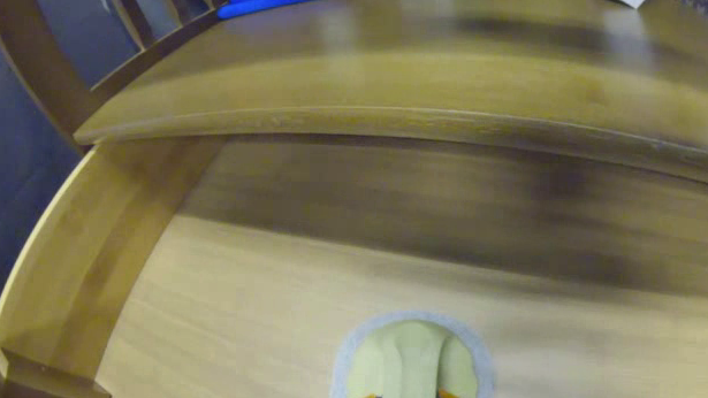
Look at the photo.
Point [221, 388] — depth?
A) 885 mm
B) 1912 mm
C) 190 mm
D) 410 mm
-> C
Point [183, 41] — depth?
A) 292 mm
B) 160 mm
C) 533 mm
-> A
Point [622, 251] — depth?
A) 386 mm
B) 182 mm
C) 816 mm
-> B
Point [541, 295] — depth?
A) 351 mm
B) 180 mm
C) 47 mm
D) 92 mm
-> B
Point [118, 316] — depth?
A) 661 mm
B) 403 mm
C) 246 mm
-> C
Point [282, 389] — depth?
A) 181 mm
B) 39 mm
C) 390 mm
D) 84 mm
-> A
